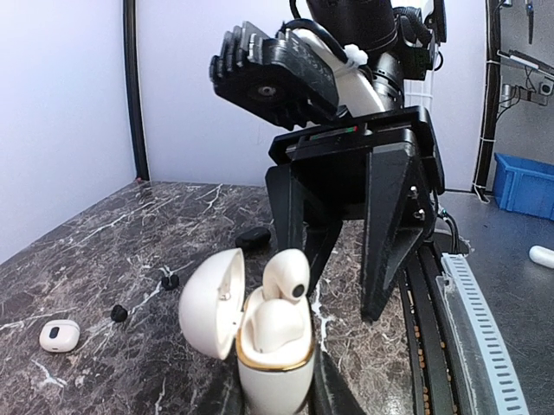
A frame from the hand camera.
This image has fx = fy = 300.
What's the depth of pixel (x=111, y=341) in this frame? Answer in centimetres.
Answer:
29.0
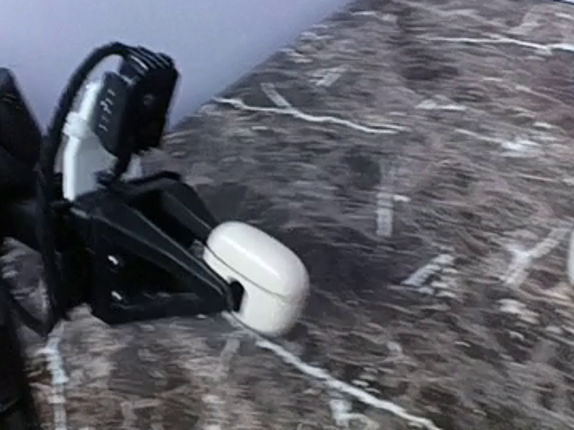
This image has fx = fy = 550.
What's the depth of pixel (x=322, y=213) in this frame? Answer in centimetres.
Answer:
47.8
